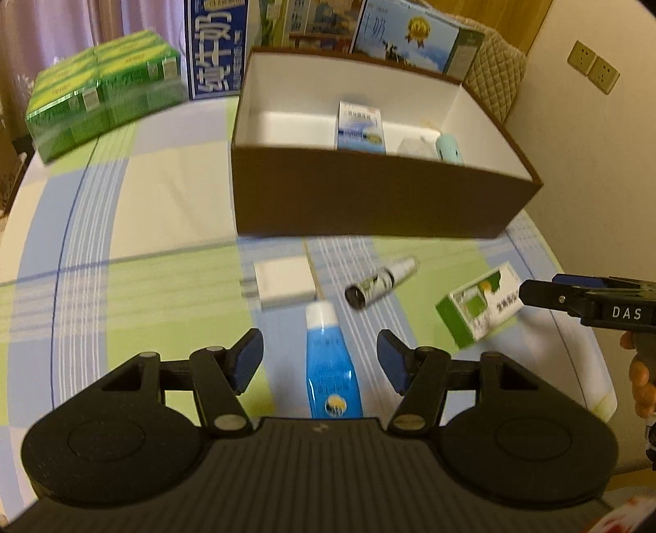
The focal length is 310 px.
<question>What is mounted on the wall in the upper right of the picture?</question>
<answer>It is a pair of square plates that look like wall sockets or switches.</answer>
<question>Depth to the green-and-white cardboard carton seen at (480, 307), please. I need it in cm.</question>
<answer>Around 27.9 cm</answer>
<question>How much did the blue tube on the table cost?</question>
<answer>Can't tell from the photo.</answer>
<question>Identify whichever of the surface at (274, 413) and the surface at (372, 288) lies farther from the camera.</question>
<answer>The surface at (372, 288)</answer>
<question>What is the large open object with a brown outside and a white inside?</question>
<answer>It is an open box with a few small items in it.</answer>
<question>Tell me which of the blue-and-white carton seen at (360, 127) and the checked tablecloth seen at (122, 230) is more distant from the lens.</question>
<answer>The blue-and-white carton</answer>
<question>Distance of the flat white square block seen at (285, 283) from the lens? I need it in cm.</question>
<answer>Around 26.9 cm</answer>
